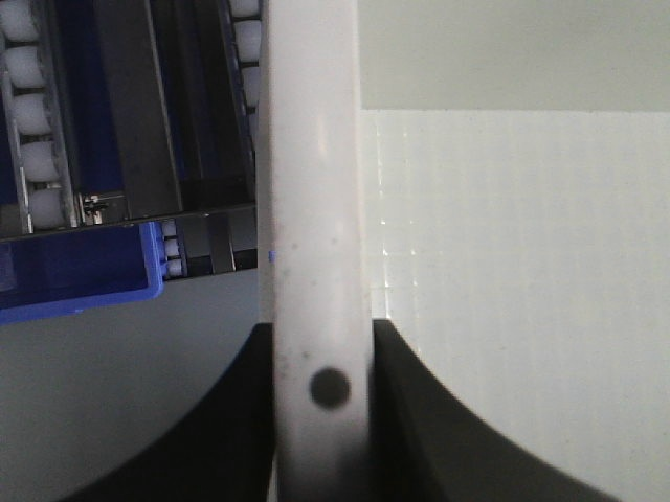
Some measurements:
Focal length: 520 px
Compute the depth of point column 289, row 430 in camera coordinates. I need it in centimeters. Roughly is fine. Just the number.

7

Is the shelf at column 31, row 116 less than 20 centimetres away from where the picture was taken?

No

From where the camera stands, is point column 635, row 44 or point column 298, row 59 closer?

point column 298, row 59

Report the depth value at point column 91, row 414. I need it in centimeters. Roughly is fine. Just the number.

102

Work out how far point column 468, row 147 is from the camera's viewpoint. I need it in centimeters. Roughly is fine. Just the number.

32

Check if point column 333, row 15 is closer to camera than point column 201, row 427.

No

dist the shelf at column 31, row 116 to point column 635, row 44? I need it in centimeters. Roughly is fine. Just the number.

37

